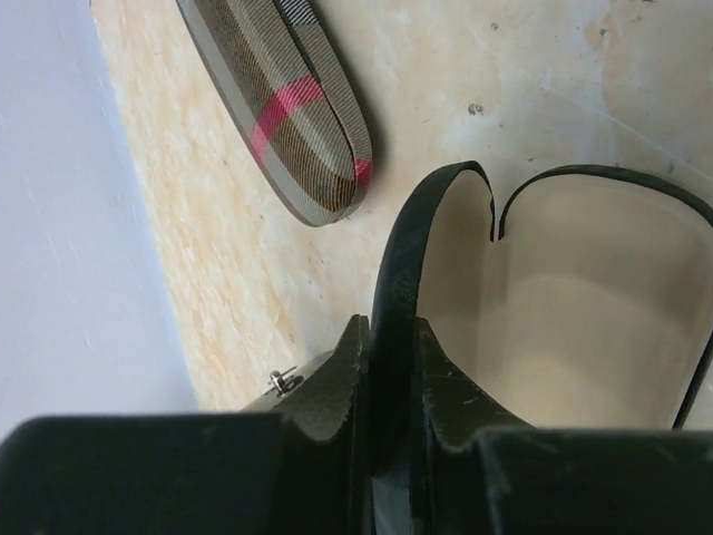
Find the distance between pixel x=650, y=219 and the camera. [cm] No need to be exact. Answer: approx. 12 centimeters
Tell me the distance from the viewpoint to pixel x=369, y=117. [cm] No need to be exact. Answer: approx. 20 centimeters
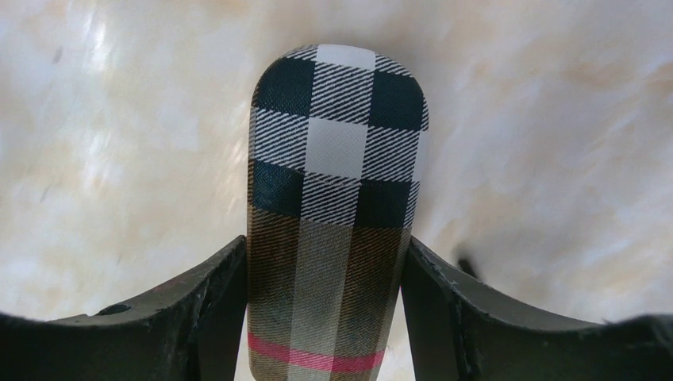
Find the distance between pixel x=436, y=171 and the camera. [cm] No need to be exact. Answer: approx. 15 centimeters
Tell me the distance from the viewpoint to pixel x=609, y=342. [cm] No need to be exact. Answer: approx. 4 centimeters
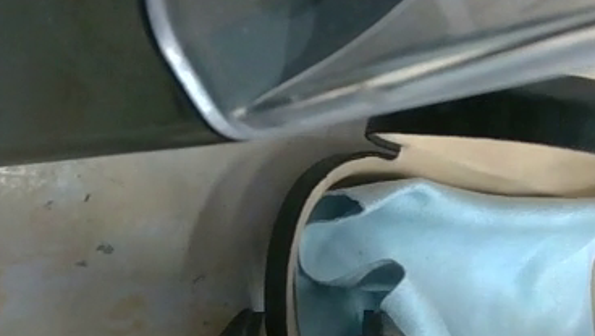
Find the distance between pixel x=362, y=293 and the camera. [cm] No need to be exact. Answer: approx. 15 centimeters
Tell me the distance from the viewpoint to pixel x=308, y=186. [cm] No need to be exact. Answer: approx. 15 centimeters
